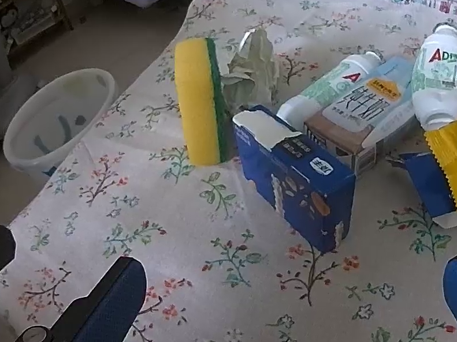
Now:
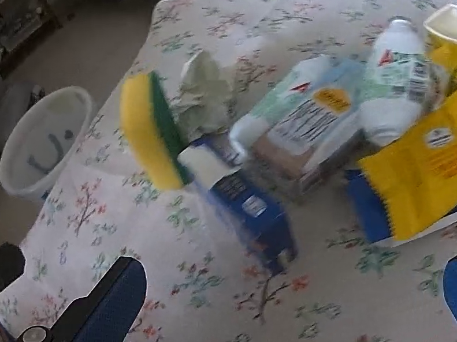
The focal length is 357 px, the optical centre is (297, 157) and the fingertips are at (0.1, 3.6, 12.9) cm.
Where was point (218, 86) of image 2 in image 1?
[267, 67]
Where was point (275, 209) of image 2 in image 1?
[344, 171]
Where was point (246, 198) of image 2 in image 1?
[312, 158]
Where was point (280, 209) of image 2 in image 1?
[349, 171]
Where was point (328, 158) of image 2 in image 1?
[384, 139]
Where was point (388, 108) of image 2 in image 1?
[441, 97]
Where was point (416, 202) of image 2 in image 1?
out of view
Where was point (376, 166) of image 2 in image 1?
[439, 142]
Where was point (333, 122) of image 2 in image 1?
[388, 107]
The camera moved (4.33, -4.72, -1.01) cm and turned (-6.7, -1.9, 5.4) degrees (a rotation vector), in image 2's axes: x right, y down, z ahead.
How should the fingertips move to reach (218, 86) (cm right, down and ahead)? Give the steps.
Match in image 1: (267, 67)
Lens distortion: small
Corrected for the turn = (267, 67) rotated by (6.7, 1.9, -5.4) degrees = (267, 24)
Parallax in y = 24 − 86 = -62 px
Pixels from centre = 24 − 157 = -133 px
Depth = (focal length × move down − pixels from centre × move ahead) ÷ parallax = (357 × (-4.72) − (-133) × (-1.01)) ÷ (-62) = (-1685.04 − 134.33) ÷ (-62) = -1819.37 ÷ (-62) = 29.3 cm
Right of the camera ≈ -6.8 cm
Down from the camera ≈ -6.1 cm
From the fingertips = (right, down, depth) − fingertips = (-6.8, -6.1, 29.3) − (0.1, 3.6, 12.9) = (-6.9, -9.7, 16.4) cm
Between the fingers? no
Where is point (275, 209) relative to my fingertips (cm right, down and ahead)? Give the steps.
Match in image 1: (344, 171)
Lens distortion: small
Corrected for the turn = (344, 171) rotated by (6.7, 1.9, -5.4) degrees = (355, 124)
Parallax in y = 124 − 209 = -85 px
Pixels from centre = 124 − 157 = -33 px
Depth = (focal length × move down − pixels from centre × move ahead) ÷ parallax = (357 × (-4.72) − (-33) × (-1.01)) ÷ (-85) = (-1685.04 − 33.33) ÷ (-85) = -1718.37 ÷ (-85) = 20.2 cm
Right of the camera = (x − centre x) × depth ÷ focal length = (275 − 297) × 20.2 ÷ 357 = -1.2 cm
Down from the camera = (y − centre y) × depth ÷ focal length = (209 − 157) × 20.2 ÷ 357 = 2.9 cm
From the fingertips = (right, down, depth) − fingertips = (-1.2, 2.9, 20.2) − (0.1, 3.6, 12.9) = (-1.3, -0.7, 7.3) cm
Between the fingers? no
